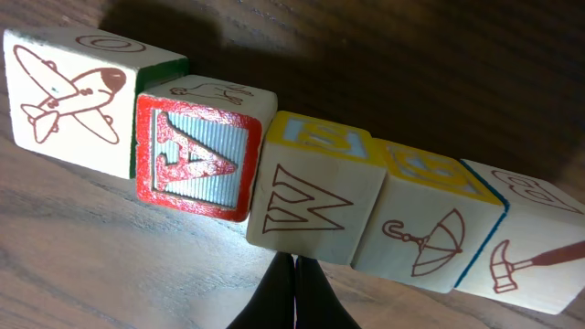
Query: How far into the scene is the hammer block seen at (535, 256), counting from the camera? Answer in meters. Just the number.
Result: 0.075
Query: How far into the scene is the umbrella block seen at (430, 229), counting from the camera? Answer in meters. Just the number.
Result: 0.073
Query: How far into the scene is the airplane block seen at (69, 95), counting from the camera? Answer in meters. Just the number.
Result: 0.064
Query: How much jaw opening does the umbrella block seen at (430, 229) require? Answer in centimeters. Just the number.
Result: 3.0
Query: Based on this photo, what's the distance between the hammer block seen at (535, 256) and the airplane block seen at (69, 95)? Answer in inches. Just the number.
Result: 4.6
